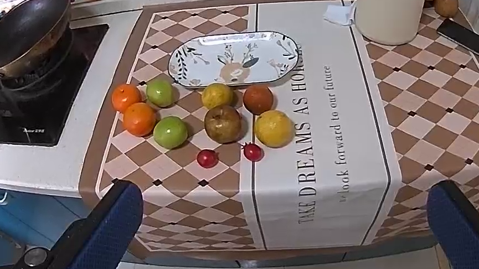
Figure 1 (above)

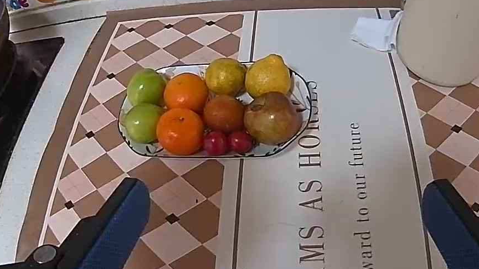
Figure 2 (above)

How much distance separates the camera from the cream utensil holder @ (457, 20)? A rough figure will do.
0.40 m
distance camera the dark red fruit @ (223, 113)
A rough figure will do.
0.42 m
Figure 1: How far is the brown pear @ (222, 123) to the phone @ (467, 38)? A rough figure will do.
0.62 m
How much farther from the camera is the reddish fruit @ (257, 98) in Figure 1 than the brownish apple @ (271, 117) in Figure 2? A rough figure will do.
0.22 m
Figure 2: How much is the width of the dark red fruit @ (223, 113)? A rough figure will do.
0.05 m
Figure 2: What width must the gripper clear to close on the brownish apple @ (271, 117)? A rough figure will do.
0.06 m
